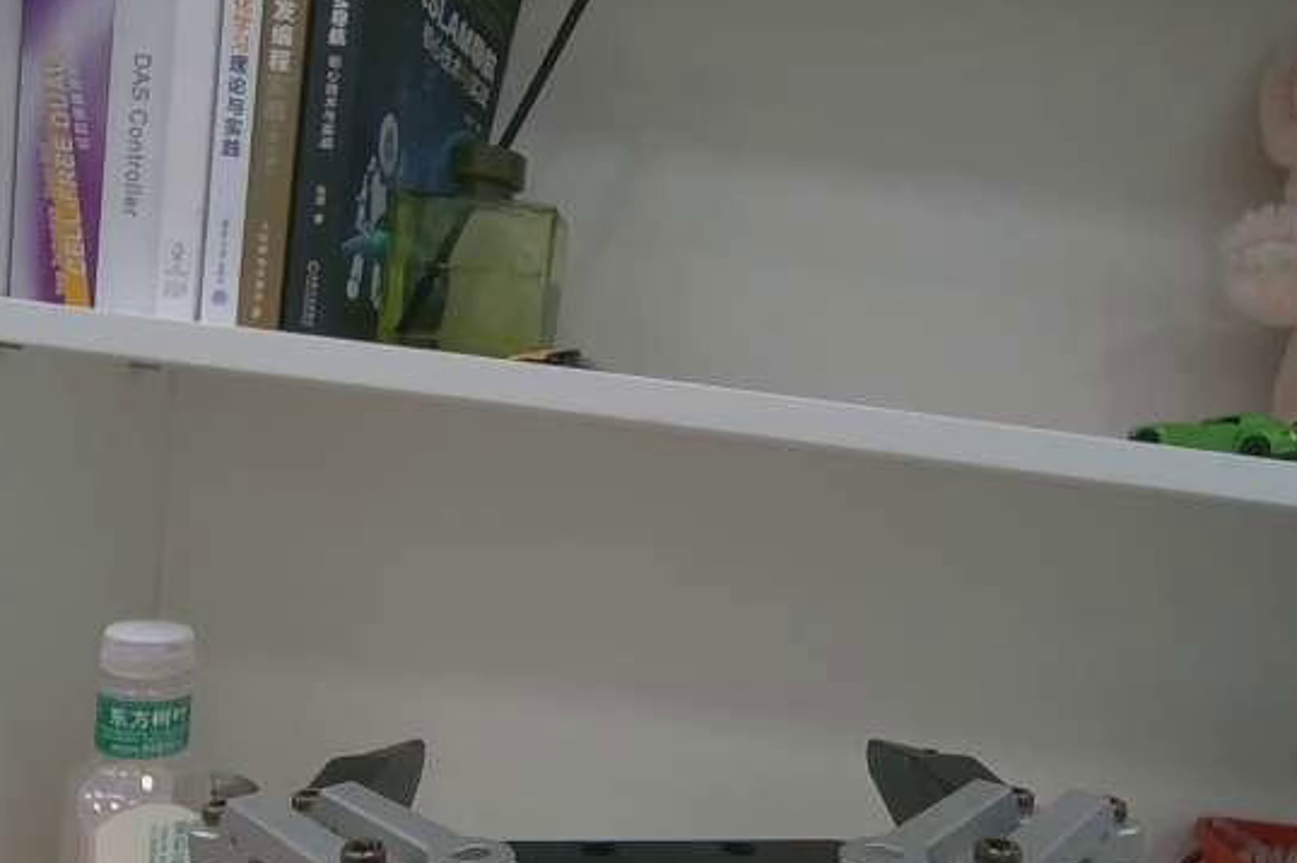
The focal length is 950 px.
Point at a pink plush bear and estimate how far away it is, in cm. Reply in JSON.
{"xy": [1295, 256], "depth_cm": 51.1}
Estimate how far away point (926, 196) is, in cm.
61.5
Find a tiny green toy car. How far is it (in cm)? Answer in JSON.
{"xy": [1252, 432], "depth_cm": 44.3}
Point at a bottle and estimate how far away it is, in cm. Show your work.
Pixel: (476, 256)
Endpoints: (386, 239), (561, 255)
Span in the image = √((561 − 386)² + (255 − 239)²) = 176 px
Physical span ≈ 9.4 cm
Depth = focal length × physical span / span in the image = 950 × 9.4 / 176 = 50.7 cm
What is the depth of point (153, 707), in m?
0.437
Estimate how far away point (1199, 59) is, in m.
0.602
